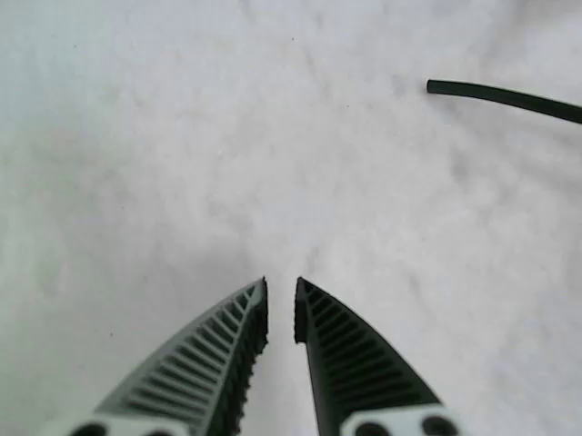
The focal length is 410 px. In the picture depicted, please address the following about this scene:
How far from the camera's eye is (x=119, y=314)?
0.149 meters

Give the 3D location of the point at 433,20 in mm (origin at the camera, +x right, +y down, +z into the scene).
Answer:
(49, -62, 134)

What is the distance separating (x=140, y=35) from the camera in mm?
148

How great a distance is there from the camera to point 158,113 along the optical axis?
0.147 m

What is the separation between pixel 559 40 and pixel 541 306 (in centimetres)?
8.4

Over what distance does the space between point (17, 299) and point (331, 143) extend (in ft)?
0.423

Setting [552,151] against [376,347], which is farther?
[552,151]

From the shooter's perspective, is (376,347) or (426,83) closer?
(376,347)

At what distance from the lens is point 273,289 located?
0.141m

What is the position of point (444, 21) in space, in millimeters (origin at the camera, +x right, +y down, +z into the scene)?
(52, -61, 133)

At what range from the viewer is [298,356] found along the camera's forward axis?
0.139 metres

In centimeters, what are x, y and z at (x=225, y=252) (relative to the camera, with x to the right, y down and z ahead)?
(-1.9, 1.4, 14.4)

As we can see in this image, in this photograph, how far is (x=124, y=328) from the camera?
14.9 cm

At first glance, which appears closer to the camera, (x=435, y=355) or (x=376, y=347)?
(x=376, y=347)

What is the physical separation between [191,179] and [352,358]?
8.4cm

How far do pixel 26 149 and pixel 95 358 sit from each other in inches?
3.20

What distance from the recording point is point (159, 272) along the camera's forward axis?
5.79 inches

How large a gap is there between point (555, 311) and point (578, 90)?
0.069m

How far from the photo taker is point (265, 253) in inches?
5.58

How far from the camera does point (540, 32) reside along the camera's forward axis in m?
0.129
